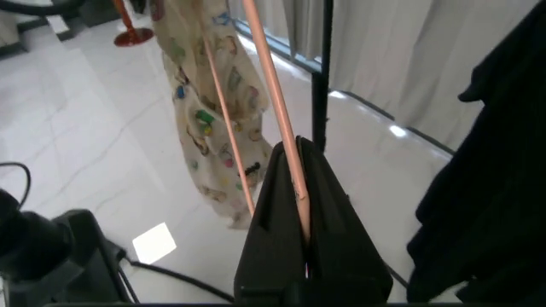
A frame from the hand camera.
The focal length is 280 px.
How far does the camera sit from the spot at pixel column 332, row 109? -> The spot at pixel column 332, row 109 sits about 1.743 meters away.
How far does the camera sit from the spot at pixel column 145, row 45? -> The spot at pixel column 145, row 45 sits about 2.597 meters away.
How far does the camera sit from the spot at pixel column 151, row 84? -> The spot at pixel column 151, row 84 sits about 2.118 meters away.
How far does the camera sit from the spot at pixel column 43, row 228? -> The spot at pixel column 43, row 228 sits about 0.404 meters away.
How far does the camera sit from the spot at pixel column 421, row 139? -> The spot at pixel column 421, row 139 sits about 1.492 meters away.
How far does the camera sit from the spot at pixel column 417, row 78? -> The spot at pixel column 417, row 78 sits about 1.366 meters away.
